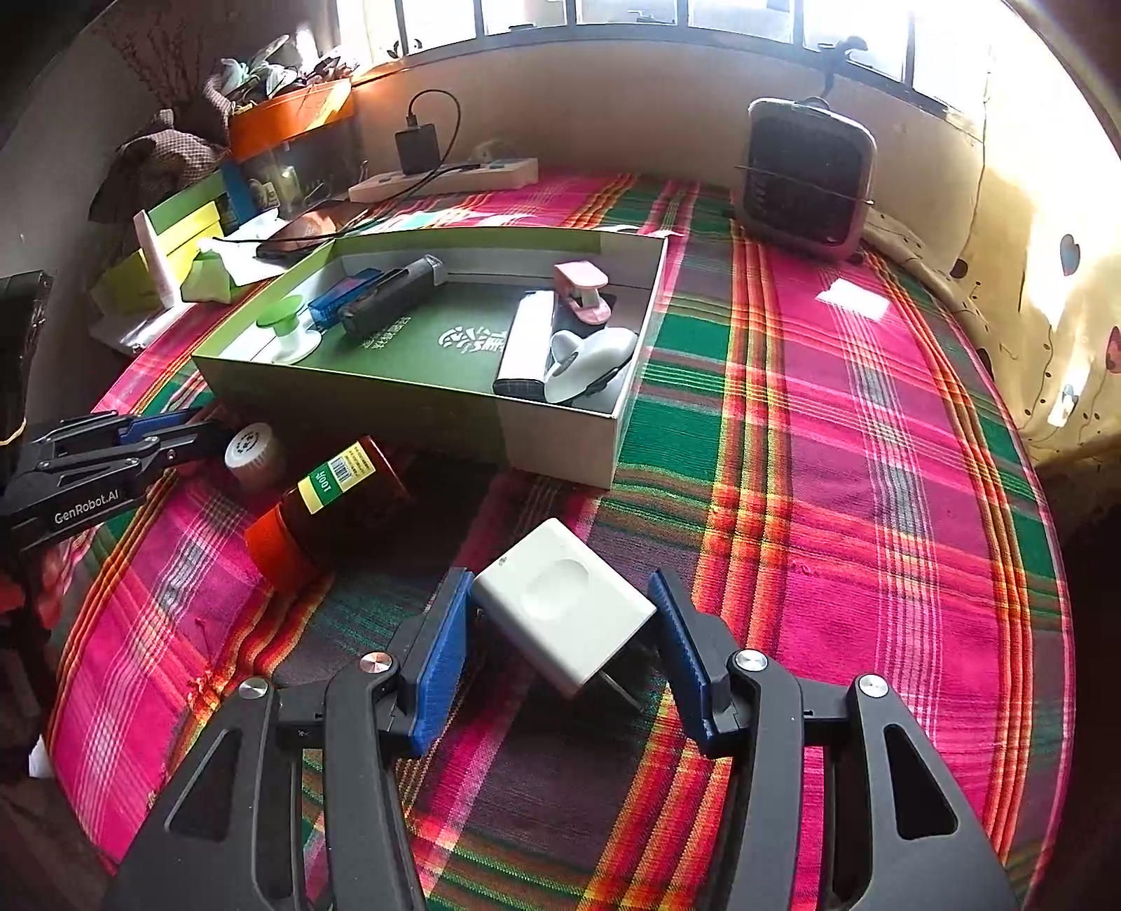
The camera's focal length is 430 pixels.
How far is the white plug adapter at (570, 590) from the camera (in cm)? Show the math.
Actual size ≈ 3.2 cm
Opposite edges: (516, 647), (601, 559)
Apparent size = √((601 - 516)² + (647 - 559)²) = 122 px
Depth = focal length × actual size / apparent size = 430 × 3.2 / 122 = 11.3 cm
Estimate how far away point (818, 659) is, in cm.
10.7
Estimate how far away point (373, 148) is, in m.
0.536
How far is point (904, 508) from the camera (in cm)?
13.6
